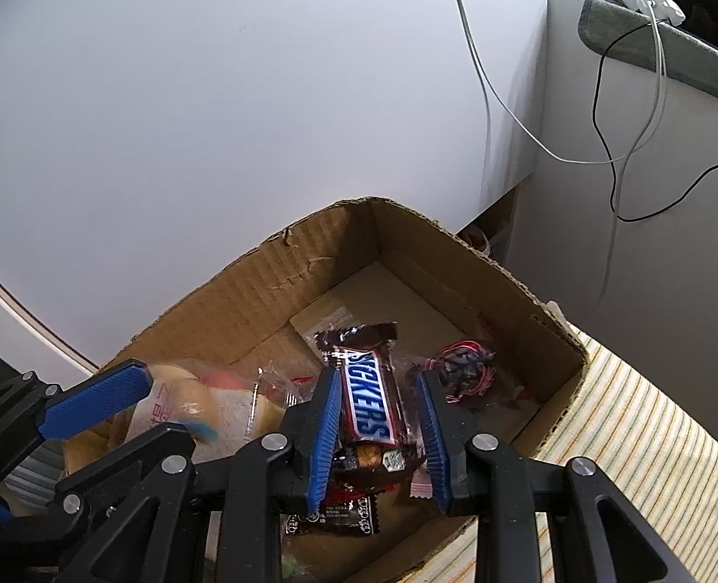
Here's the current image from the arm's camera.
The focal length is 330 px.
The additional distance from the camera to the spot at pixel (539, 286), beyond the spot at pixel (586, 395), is 45.8cm.
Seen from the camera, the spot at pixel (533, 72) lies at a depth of 33.0cm.
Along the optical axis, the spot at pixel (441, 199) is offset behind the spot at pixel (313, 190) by 11.8cm.
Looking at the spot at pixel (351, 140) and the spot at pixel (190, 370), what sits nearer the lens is the spot at pixel (190, 370).
